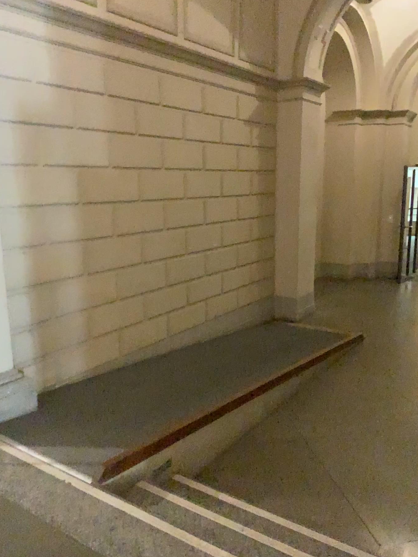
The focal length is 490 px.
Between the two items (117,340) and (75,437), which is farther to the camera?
(117,340)

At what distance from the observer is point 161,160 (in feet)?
15.0

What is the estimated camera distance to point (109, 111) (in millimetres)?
4040

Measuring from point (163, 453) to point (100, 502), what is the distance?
62 centimetres

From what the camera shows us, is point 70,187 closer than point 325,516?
No

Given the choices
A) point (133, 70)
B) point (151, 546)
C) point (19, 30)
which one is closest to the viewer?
point (151, 546)

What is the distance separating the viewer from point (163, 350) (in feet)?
16.1

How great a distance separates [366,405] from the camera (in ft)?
13.8

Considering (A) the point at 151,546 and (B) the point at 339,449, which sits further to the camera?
(B) the point at 339,449

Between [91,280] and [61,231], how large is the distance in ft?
1.63

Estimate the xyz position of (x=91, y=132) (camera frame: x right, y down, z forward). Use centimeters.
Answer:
(-92, -115, 390)

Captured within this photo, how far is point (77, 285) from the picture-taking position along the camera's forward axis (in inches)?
154

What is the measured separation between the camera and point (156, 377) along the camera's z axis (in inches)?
165

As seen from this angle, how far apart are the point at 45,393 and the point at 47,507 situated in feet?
4.86

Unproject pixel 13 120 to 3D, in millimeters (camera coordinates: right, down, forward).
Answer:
(-1302, -1047, 3303)

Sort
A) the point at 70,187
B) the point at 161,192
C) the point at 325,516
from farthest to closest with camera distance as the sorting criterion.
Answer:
the point at 161,192 → the point at 70,187 → the point at 325,516

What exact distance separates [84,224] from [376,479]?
2.79m

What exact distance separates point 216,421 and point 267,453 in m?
0.45

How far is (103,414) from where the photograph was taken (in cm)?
336

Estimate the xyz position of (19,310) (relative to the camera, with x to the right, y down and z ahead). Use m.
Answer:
(-1.30, 0.22, 3.42)

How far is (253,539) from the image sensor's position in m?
2.28

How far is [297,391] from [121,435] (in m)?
1.96

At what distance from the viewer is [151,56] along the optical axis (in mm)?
4357
